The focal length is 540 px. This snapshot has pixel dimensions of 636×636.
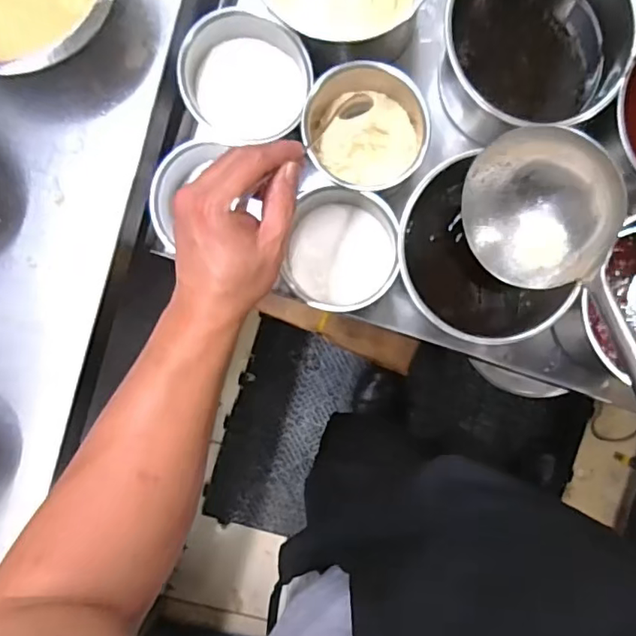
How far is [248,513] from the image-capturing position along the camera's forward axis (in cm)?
136.9

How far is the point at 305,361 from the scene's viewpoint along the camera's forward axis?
4.414 feet

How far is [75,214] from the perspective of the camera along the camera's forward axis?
1.766 ft

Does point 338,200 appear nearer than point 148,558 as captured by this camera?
No

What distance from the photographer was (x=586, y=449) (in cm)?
132.8

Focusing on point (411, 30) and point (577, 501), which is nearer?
point (411, 30)

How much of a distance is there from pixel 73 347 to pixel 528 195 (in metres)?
0.444

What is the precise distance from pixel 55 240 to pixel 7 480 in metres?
0.227

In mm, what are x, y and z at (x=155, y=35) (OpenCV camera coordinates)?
(-137, -250, 533)

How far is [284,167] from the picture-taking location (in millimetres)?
382

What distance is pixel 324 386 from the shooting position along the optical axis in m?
1.354

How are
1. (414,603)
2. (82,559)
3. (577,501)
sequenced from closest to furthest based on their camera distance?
(414,603) < (82,559) < (577,501)

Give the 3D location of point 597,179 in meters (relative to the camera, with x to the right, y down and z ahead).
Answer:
(0.231, -0.113, 0.420)

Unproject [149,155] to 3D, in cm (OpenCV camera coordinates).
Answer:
(-15.0, -15.0, 55.1)

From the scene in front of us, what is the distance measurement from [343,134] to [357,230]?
0.095 m

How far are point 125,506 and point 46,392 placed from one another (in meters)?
0.235

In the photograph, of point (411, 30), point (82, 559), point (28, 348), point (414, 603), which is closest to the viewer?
point (414, 603)

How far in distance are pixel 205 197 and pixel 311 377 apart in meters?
1.020

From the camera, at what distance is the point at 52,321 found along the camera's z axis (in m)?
0.541

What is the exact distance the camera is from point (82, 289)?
21.21 inches

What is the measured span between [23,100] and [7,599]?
0.414 metres

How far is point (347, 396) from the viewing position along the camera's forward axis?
1350 millimetres

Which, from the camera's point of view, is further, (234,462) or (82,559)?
(234,462)
